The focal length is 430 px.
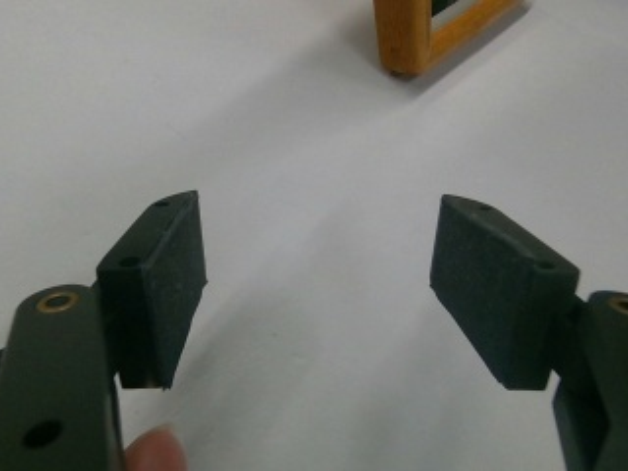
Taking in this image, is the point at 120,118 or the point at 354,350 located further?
the point at 120,118

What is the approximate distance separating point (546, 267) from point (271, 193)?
0.328 feet

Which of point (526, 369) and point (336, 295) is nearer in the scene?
point (526, 369)

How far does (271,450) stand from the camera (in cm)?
11.3

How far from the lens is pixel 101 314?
0.236 ft

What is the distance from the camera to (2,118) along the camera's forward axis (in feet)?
0.510

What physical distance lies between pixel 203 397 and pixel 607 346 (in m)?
0.095

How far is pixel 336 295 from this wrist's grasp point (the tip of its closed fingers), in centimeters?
4.0

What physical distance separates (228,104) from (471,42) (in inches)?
5.36

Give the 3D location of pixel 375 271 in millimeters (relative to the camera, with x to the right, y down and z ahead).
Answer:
(21, 12, 146)

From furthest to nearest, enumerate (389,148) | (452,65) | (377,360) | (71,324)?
1. (452,65)
2. (389,148)
3. (377,360)
4. (71,324)

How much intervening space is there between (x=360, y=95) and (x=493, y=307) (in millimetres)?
132

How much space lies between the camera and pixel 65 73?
0.564 feet

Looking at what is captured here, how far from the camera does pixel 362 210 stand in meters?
0.158

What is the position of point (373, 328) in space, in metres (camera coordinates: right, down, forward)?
(0.019, 0.029, 0.135)

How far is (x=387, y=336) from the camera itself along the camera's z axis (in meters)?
0.135

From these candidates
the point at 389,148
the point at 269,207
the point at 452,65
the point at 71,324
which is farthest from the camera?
the point at 452,65

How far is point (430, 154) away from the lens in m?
0.179

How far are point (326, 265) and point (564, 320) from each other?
7.9 cm

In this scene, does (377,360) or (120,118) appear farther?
(120,118)

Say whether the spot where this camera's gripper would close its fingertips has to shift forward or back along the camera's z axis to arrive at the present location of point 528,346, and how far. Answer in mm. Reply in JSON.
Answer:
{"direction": "back", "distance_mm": 28}

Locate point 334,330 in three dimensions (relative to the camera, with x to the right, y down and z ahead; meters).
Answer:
(0.006, 0.029, 0.133)

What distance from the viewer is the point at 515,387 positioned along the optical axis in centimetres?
8.3

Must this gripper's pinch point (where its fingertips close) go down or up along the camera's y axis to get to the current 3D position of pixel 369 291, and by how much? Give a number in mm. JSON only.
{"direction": "down", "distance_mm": 23}

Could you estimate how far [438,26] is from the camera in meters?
0.190

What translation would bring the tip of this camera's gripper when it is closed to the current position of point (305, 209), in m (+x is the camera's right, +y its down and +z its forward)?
(-0.002, -0.005, 0.047)

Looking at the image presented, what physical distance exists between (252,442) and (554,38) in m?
0.251
